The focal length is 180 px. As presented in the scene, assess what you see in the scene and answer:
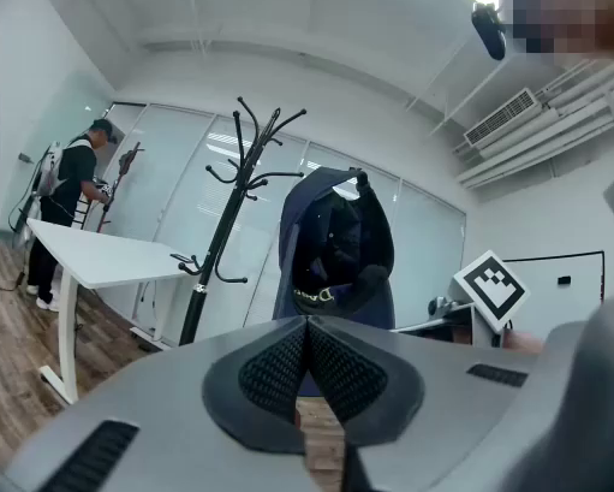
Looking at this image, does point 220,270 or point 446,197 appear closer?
point 220,270

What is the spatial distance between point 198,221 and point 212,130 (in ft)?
3.106

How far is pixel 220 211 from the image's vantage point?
4.820ft

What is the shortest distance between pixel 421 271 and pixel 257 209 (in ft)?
5.513

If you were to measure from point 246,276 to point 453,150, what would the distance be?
281.0 cm

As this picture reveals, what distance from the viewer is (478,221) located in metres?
1.775

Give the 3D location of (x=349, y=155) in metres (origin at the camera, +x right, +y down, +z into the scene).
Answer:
(0.401, -0.852, 1.564)

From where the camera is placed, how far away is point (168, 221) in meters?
1.413

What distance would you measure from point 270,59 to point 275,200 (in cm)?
186.7

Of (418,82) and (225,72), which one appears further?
(225,72)

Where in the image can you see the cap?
[334, 250]

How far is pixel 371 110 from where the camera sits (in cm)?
161.3

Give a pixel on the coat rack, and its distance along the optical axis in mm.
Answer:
[227,220], 537 mm

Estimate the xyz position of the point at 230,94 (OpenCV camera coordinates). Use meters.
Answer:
(-0.846, -1.612, 1.479)

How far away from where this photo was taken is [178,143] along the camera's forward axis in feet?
4.738

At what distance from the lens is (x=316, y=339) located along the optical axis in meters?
0.098

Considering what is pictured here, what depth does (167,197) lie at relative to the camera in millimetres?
1418

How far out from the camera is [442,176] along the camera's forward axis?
67.44 inches
